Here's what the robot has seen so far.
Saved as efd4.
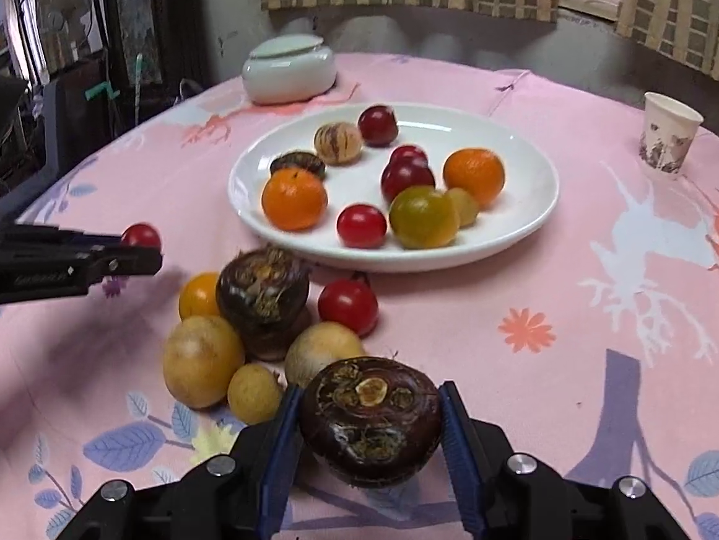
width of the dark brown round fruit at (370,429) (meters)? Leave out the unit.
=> 0.040
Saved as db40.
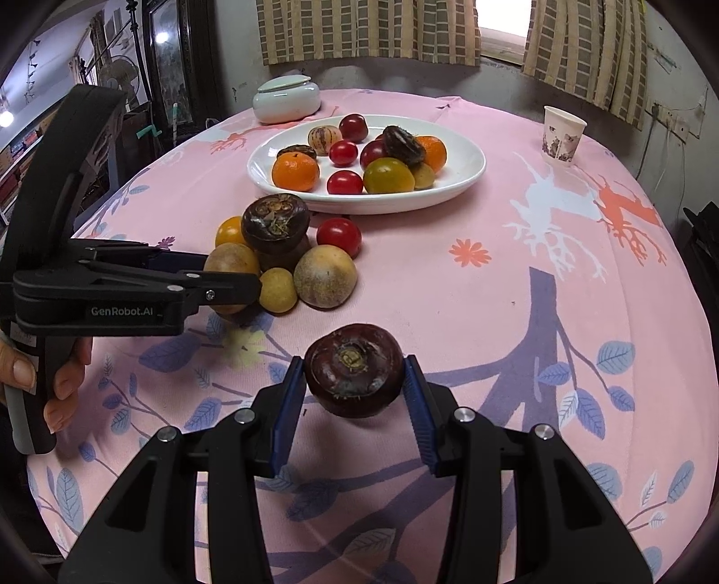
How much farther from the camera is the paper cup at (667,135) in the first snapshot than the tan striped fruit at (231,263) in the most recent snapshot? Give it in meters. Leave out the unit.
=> 0.128
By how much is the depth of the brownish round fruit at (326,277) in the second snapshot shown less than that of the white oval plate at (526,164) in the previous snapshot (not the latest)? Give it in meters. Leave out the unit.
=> 0.130
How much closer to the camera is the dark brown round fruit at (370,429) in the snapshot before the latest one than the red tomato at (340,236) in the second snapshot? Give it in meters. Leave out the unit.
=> 0.089
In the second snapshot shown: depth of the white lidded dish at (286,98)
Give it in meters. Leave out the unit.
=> 0.407
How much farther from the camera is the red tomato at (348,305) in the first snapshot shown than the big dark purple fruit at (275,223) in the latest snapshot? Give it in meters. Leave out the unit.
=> 0.037
